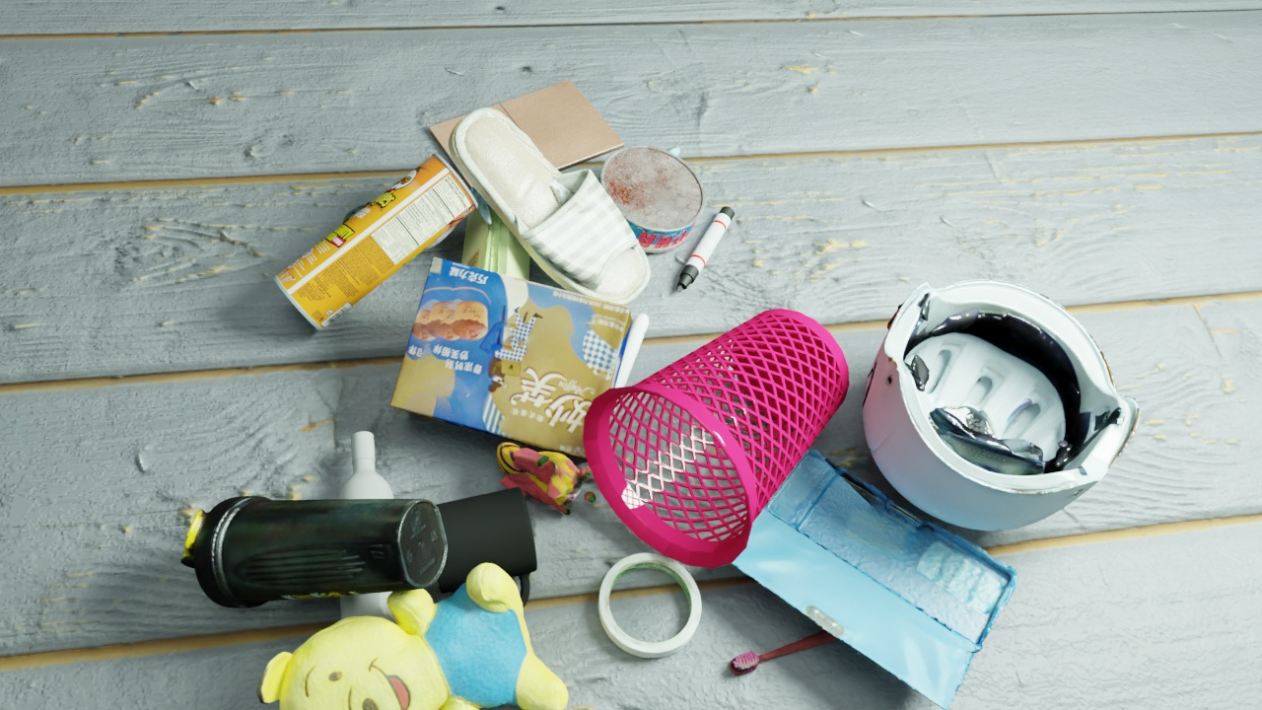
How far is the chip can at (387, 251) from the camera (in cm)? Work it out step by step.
Edges: (293, 304), (461, 178)
Actual size parallel to the image plane ≈ 22.4 cm
Size in pixels = √((461 - 293)² + (304 - 178)²) = 210 px
Focal length ≈ 900 px
Depth = focal length · actual size / size in pixels = 900 · 22.4 / 210 = 96.0 cm
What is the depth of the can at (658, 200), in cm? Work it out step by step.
Edges: (623, 148), (683, 241)
Actual size parallel to the image plane ≈ 13.2 cm
Size in pixels = √((683 - 623)² + (241 - 148)²) = 111 px
Depth = focal length · actual size / size in pixels = 900 · 13.2 / 111 = 107.0 cm
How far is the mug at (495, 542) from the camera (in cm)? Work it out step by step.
Edges: (522, 493), (522, 601)
Actual size parallel to the image plane ≈ 9.7 cm
Size in pixels = 601 - 493 = 108 px
Depth = focal length · actual size / size in pixels = 900 · 9.7 / 108 = 80.8 cm
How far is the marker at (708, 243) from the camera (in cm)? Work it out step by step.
Edges: (730, 207), (678, 291)
Actual size parallel to the image plane ≈ 11.8 cm
Size in pixels = √((730 - 678)² + (291 - 207)²) = 99 px
Depth = focal length · actual size / size in pixels = 900 · 11.8 / 99 = 107.3 cm
